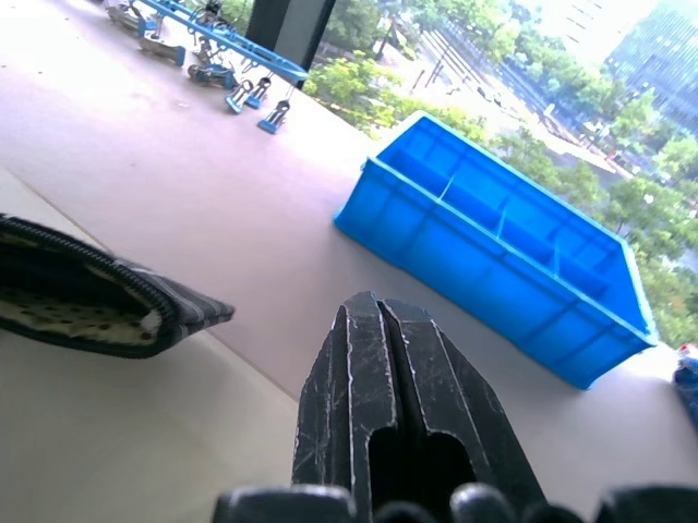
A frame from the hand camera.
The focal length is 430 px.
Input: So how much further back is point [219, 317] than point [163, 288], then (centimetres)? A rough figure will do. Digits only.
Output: 6
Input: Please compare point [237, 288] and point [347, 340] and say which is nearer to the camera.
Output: point [347, 340]
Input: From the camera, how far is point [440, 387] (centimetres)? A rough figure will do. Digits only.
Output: 6
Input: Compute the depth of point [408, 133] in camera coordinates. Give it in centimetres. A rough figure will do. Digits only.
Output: 51
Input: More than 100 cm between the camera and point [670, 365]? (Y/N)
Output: N
